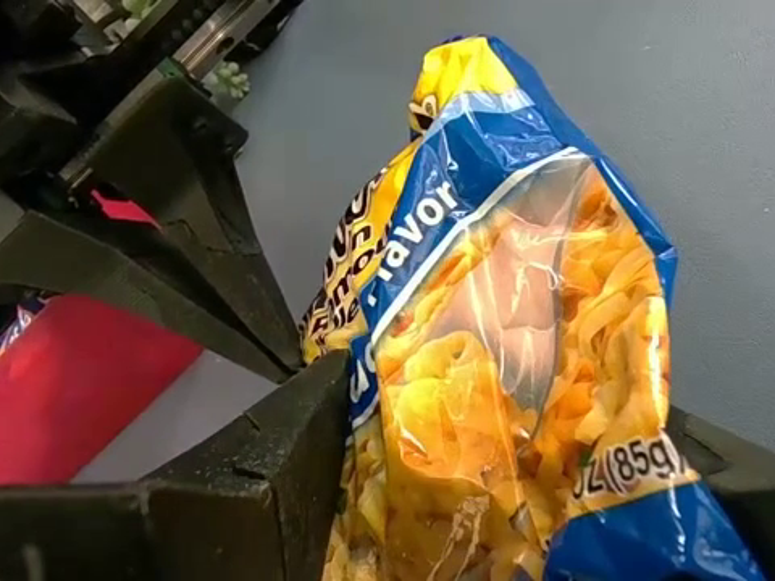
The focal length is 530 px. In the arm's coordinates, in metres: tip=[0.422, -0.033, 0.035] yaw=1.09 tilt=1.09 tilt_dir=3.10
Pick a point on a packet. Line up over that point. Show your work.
Packet: at (519, 478)
Spot straight below the gripper: (461, 376)
Offset right in the picture ≈ 0.016 m
Offset up in the picture ≈ -0.024 m
Picture right, in the arm's axes = (cos(yaw), sin(yaw)) = (cos(1.09), sin(1.09)) = (0.462, 0.887)
Picture up, in the arm's axes = (-sin(yaw), cos(yaw)) = (-0.887, 0.462)
Move = offset right × picture right + offset up × picture up = 0.016 × (0.462, 0.887) + (-0.024) × (-0.887, 0.462) = (0.029, 0.003) m
New position = tip + move = (0.422, -0.033) + (0.029, 0.003) = (0.451, -0.030) m
Distance to move = √(0.029² + 0.003²) = 0.029 m
Already lined up (within 0.02 m)? 0.029 ≥ 0.02, so no
